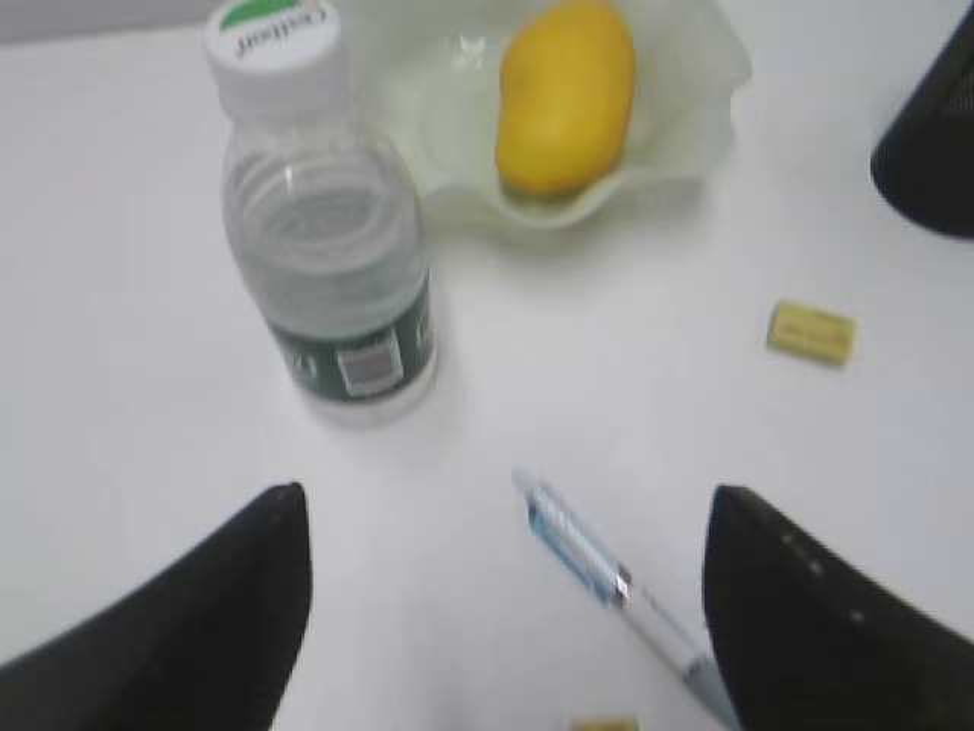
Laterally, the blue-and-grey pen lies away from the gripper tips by 21 millimetres to the right.
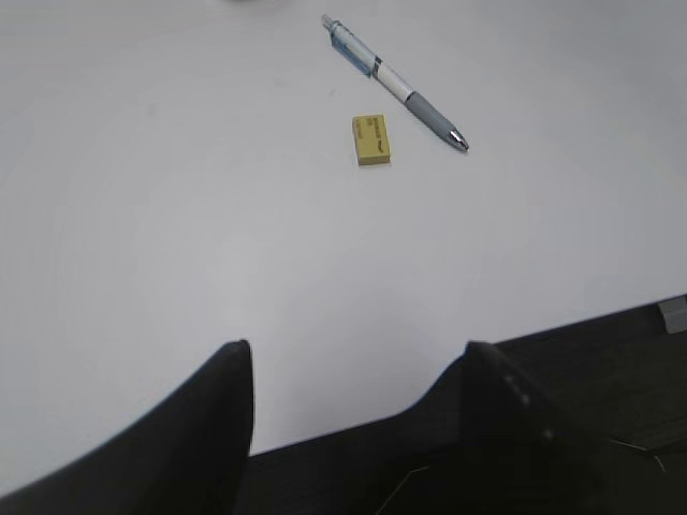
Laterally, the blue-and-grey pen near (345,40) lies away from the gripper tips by 3 millimetres to the left.
